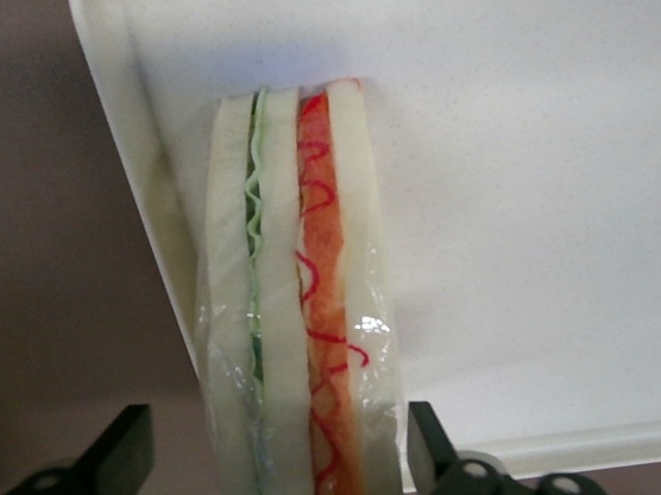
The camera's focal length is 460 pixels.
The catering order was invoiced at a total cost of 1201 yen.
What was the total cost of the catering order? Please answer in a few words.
1201 yen
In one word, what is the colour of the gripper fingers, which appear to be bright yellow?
Black
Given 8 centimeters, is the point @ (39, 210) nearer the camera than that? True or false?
False.
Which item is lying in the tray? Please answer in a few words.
A sandwich in clear wrapping
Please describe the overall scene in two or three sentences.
A sandwich with green and red-orange layers between pale slices lies in a white tray, enclosed in clear wrapping. A plain brown surface is visible beyond the edge of the tray. Two black gripper fingers appear at the bottom of the view.
